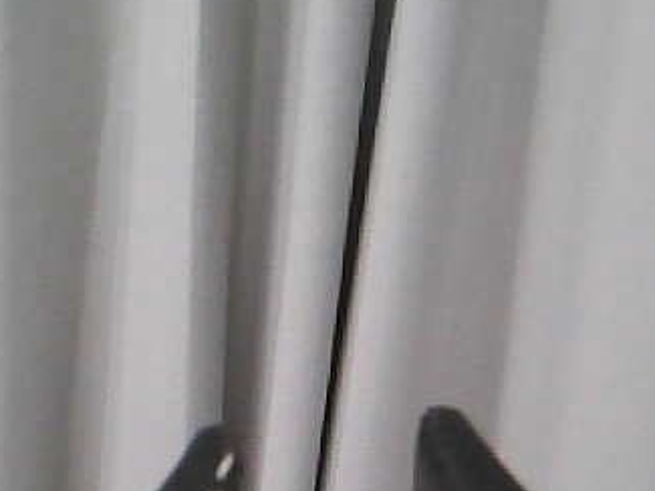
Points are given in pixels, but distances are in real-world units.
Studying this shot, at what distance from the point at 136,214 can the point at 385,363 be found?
0.191 metres

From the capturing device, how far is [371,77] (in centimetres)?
64.2

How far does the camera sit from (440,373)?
668mm

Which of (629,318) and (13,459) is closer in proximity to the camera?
(629,318)

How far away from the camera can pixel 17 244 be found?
664mm

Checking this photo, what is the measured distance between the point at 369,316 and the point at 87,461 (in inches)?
9.17

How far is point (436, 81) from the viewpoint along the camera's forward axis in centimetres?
62.4

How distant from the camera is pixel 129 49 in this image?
0.647 meters

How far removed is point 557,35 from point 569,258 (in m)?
0.145

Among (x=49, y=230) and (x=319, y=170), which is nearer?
(x=319, y=170)

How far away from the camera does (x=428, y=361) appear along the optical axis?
2.170 feet

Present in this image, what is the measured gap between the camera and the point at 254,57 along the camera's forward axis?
0.648 metres

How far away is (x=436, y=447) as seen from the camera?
0.340 feet

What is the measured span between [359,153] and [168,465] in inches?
9.51

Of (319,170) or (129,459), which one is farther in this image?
(129,459)

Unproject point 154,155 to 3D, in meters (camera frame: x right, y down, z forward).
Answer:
(-0.113, -0.058, 0.642)

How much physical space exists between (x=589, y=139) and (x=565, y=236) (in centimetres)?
6.5

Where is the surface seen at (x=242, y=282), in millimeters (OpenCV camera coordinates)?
(-57, 25, 670)

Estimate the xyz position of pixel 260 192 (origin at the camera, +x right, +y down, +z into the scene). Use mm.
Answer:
(-45, -36, 661)

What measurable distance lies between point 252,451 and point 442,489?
60.1cm

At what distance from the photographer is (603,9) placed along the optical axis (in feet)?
2.045
